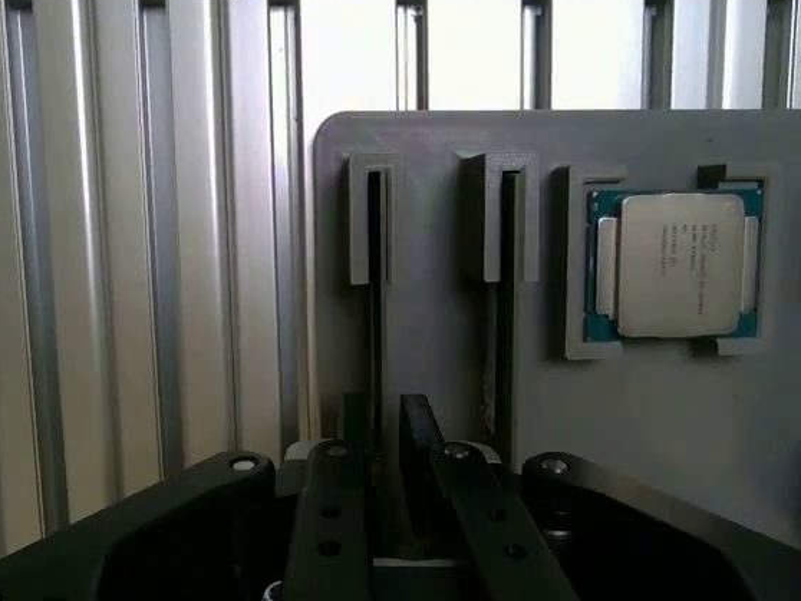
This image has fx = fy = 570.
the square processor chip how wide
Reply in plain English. Just about 5.1 centimetres.
